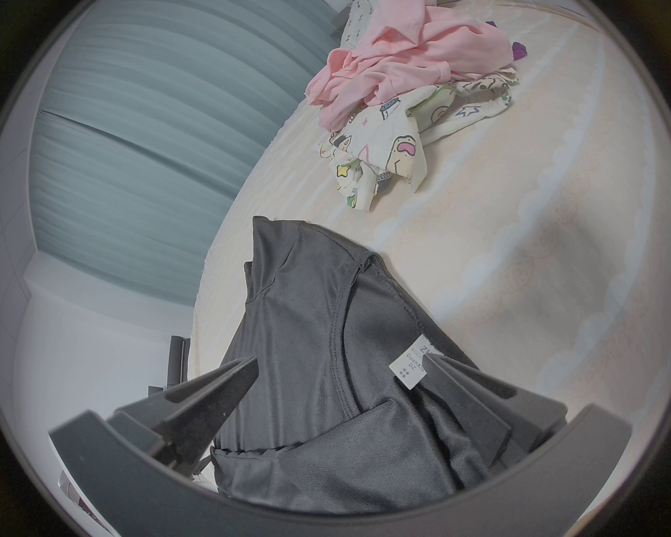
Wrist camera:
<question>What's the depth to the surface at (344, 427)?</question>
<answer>0.116 metres.</answer>
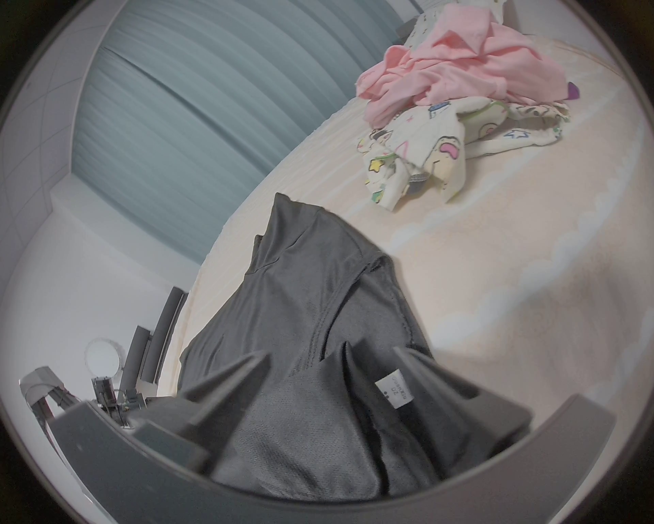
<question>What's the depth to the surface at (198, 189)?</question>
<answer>1.419 metres.</answer>
